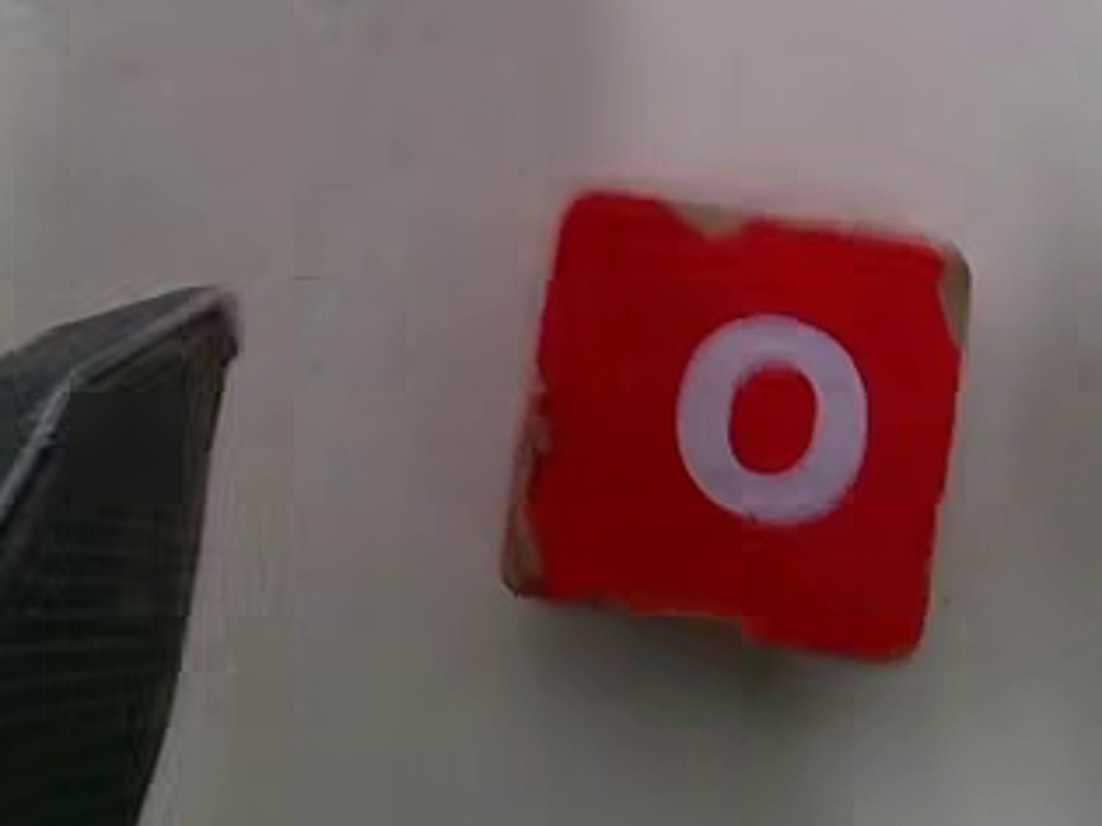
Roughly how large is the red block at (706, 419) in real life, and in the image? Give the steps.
Physical size ~ 2.9 cm
Opposite edges: (535, 394), (947, 456)
Apparent size = sqrt((947 - 535)**2 + (456 - 394)**2) = 417 px
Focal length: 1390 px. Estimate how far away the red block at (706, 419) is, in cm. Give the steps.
Distance = focal length * physical size / apparent size = 1390 * 2.9 / 417 = 9.7 cm
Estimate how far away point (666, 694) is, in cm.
10.6
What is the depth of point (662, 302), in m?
0.099
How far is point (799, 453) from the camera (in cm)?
9.7
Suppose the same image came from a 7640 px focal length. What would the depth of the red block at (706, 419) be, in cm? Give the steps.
Distance = focal length * physical size / apparent size = 7640 * 2.9 / 417 = 53.1 cm
